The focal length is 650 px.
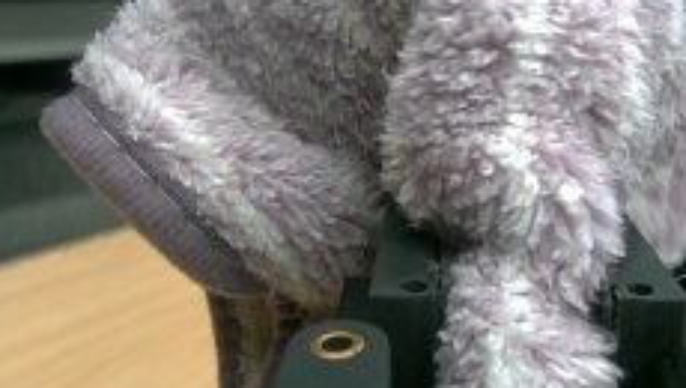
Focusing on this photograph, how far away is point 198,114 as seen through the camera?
0.108 m

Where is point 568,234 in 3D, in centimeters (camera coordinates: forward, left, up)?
(8.0, -2.9, -0.5)

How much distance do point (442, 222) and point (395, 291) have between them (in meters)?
0.014

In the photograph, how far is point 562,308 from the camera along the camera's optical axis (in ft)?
0.260

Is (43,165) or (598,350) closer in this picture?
(598,350)

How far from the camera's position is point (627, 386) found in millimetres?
75

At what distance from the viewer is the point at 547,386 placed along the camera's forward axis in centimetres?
7.2

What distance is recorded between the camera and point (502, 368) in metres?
0.073

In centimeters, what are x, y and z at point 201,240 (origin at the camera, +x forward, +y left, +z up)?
(10.5, 2.2, -0.7)

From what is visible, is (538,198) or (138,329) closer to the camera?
(538,198)

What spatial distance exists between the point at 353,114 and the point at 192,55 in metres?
0.030

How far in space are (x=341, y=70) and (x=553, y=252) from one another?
4.3 centimetres

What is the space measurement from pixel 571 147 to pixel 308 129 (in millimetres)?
45

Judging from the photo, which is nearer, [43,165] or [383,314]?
[383,314]

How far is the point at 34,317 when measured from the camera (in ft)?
1.384

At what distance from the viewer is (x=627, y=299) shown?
0.073m

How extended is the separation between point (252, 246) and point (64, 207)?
65.64 inches

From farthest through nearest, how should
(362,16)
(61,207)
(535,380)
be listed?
(61,207) → (362,16) → (535,380)

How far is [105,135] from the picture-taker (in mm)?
106

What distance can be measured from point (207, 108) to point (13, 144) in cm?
192.8

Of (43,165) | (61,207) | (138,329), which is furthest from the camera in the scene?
(43,165)

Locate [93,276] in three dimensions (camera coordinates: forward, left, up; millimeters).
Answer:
(462, 165, -56)

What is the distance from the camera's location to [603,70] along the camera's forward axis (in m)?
0.086
